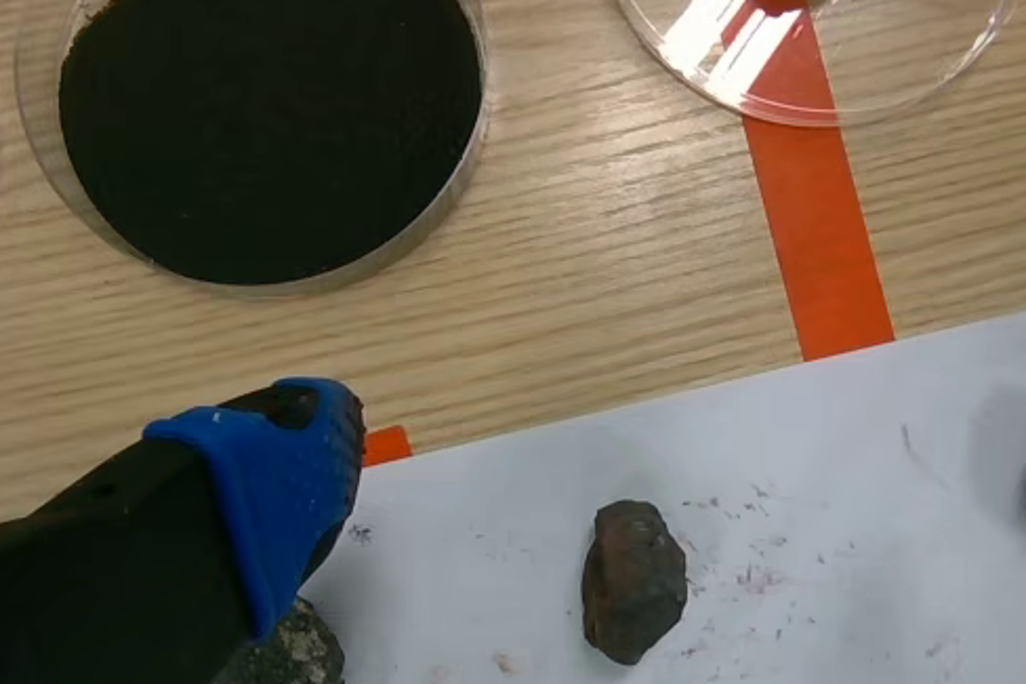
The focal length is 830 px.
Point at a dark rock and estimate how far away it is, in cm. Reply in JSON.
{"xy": [635, 562], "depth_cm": 14.5}
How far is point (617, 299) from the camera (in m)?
0.167
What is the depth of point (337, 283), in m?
0.164
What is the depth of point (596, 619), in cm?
15.0
